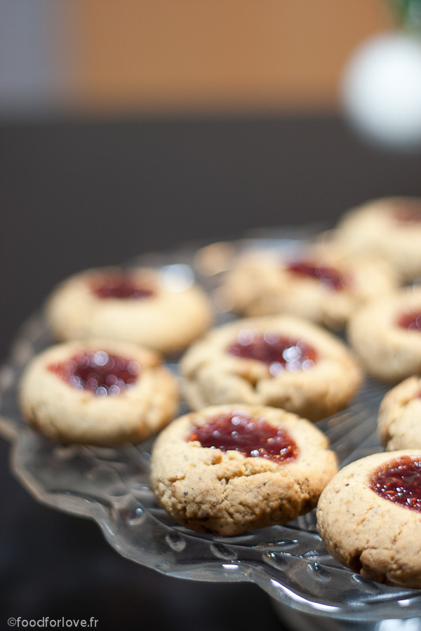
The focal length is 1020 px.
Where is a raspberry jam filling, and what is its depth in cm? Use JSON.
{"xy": [246, 437], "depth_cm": 28.3}
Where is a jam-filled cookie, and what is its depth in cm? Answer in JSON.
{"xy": [239, 468], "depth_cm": 27.1}
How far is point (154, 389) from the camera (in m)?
0.32
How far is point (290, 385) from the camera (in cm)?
31.8
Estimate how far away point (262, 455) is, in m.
0.28
